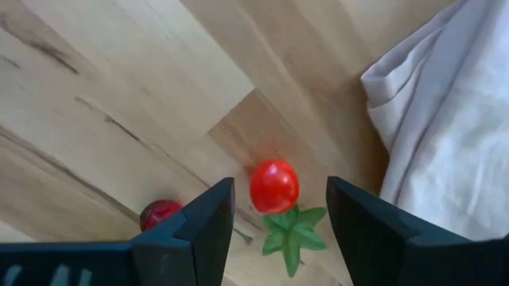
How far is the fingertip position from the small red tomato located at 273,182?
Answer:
Roughly 0.5 in
